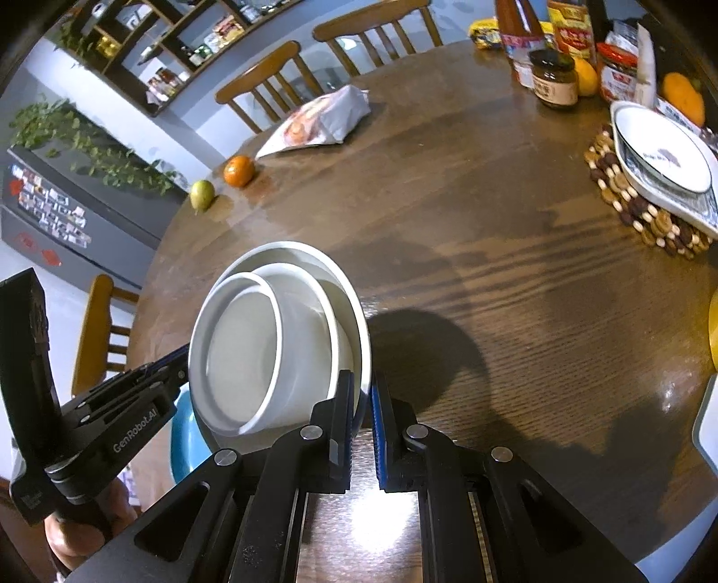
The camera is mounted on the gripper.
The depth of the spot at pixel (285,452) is 6.7 cm.
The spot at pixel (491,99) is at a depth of 25.7 cm.
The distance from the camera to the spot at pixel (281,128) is 45.4 cm.
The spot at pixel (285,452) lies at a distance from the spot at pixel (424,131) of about 35.1 cm.
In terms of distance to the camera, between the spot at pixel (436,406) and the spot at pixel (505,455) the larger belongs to the spot at pixel (436,406).
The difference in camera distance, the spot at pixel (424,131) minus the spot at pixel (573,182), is 10.9 cm.
